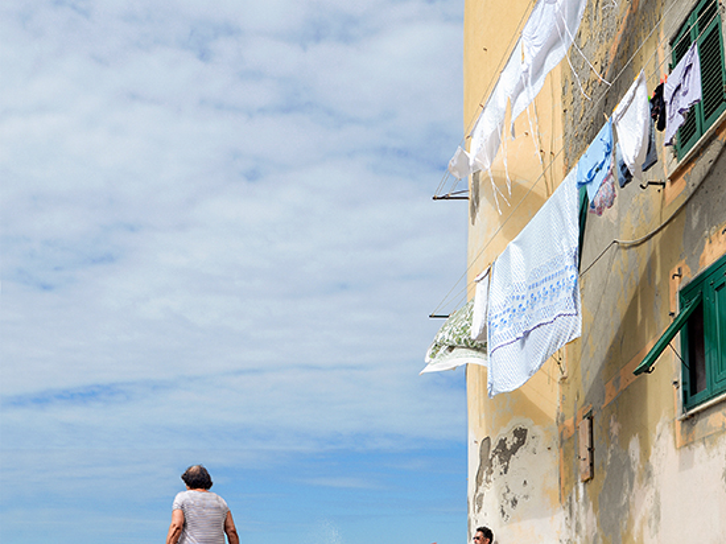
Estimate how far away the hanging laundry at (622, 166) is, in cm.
871.1
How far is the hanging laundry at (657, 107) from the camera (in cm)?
816.4
